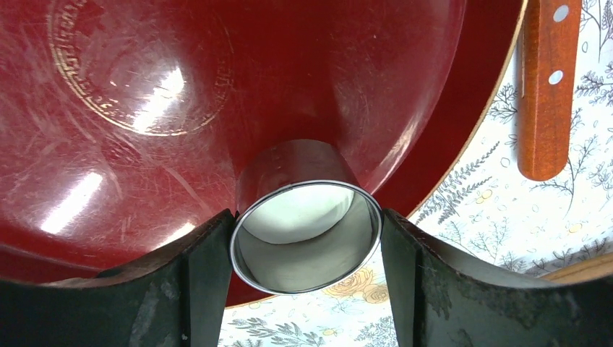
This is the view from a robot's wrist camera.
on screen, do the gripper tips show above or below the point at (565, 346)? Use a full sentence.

In the photo, the gripper tips are above the point at (565, 346).

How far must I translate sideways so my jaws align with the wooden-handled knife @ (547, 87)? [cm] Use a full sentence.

The left/right displacement of the wooden-handled knife @ (547, 87) relative to the tool tip is 12.2 centimeters right.

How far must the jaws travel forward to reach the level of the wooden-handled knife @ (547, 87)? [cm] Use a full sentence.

To be level with the wooden-handled knife @ (547, 87), the gripper must still advance 5.5 centimeters.

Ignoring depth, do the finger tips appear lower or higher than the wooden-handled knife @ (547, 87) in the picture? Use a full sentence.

In the picture, the finger tips appear lower than the wooden-handled knife @ (547, 87).

